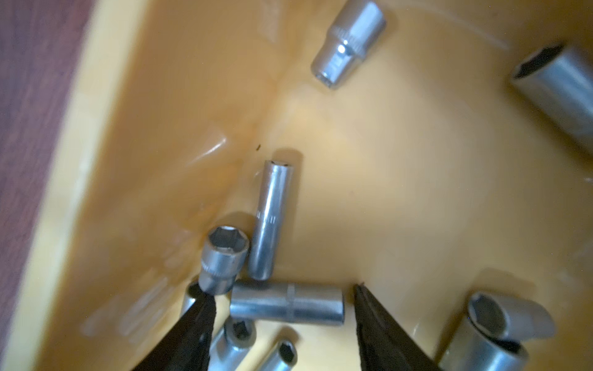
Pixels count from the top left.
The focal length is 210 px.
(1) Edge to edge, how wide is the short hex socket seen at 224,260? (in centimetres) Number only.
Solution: 1.7
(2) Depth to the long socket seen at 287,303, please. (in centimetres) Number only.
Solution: 8.8
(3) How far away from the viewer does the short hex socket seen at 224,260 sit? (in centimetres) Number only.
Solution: 8.4
